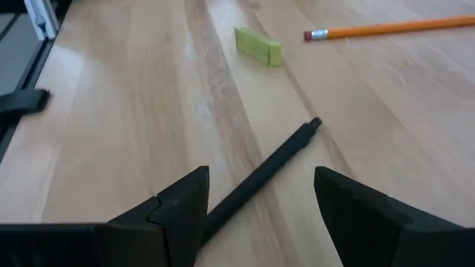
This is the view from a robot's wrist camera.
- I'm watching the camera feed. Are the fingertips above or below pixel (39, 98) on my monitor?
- In the photo, the fingertips are below pixel (39, 98).
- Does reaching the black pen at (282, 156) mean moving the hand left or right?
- Right!
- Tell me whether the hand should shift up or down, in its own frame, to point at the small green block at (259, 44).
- It's up in the gripper's frame.
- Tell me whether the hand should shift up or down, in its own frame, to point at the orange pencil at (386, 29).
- It's up in the gripper's frame.
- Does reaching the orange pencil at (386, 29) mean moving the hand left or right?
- Right!
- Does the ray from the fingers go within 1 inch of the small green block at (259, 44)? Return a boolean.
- false
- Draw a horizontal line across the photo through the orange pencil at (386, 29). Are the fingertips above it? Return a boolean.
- False.
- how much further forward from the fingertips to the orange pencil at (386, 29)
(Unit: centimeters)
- Roughly 13.4 centimeters.
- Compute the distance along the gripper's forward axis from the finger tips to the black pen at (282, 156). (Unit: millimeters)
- Estimated 33 millimeters.
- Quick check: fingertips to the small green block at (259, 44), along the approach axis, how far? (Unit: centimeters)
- About 11.6 centimeters, forward only.
